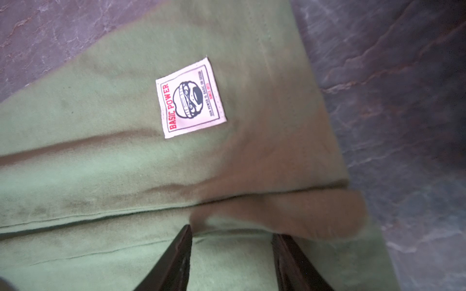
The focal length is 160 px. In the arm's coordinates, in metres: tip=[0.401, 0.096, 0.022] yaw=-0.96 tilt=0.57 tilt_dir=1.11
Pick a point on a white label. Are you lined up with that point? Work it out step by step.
White label: pixel (190, 98)
Going straight down, the gripper lands at: (230, 231)
Offset right in the picture ≈ -0.026 m
Offset up in the picture ≈ 0.077 m
Picture right, in the arm's axes = (cos(yaw), sin(yaw)) = (cos(-0.96), sin(-0.96)) = (0.574, -0.819)
Picture up, in the arm's axes = (-sin(yaw), cos(yaw)) = (0.819, 0.574)
Move = offset right × picture right + offset up × picture up = -0.026 × (0.574, -0.819) + 0.077 × (0.819, 0.574) = (0.048, 0.065) m
Target = tip + move = (0.401, 0.096) + (0.048, 0.065) = (0.449, 0.161) m
Length of the move = √(0.048² + 0.065²) = 0.081 m
Lined up (within 0.02 m)? 0.081 ≥ 0.02, so no
